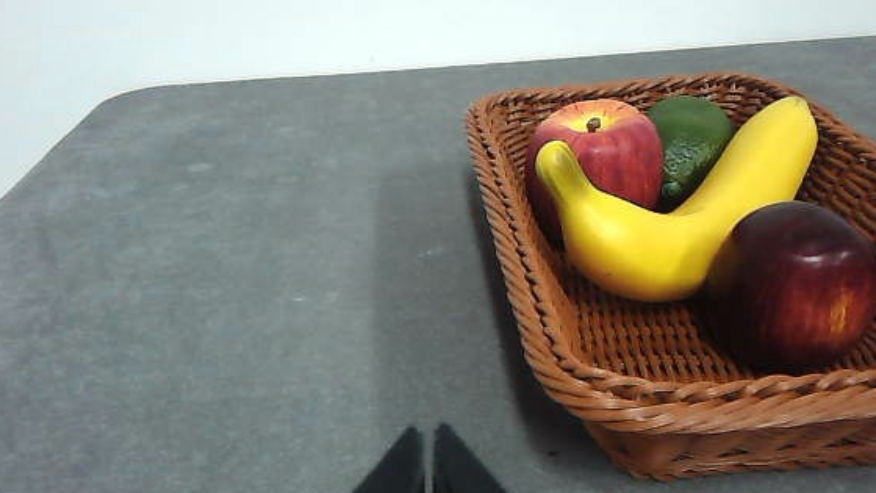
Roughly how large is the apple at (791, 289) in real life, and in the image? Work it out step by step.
Physical size: about 6.6 cm
Opposite edges: (750, 365), (834, 213)
Size in pixels = sqrt((834 - 750)^2 + (365 - 213)^2) = 174 px
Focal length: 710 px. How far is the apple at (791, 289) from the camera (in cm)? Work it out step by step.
Depth = focal length * physical size / size in pixels = 710 * 6.6 / 174 = 26.9 cm
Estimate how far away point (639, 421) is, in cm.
20.8
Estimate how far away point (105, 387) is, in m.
0.32
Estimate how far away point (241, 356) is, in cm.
33.5
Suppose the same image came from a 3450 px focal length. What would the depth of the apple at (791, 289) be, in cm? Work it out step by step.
Depth = focal length * physical size / size in pixels = 3450 * 6.6 / 174 = 130.9 cm
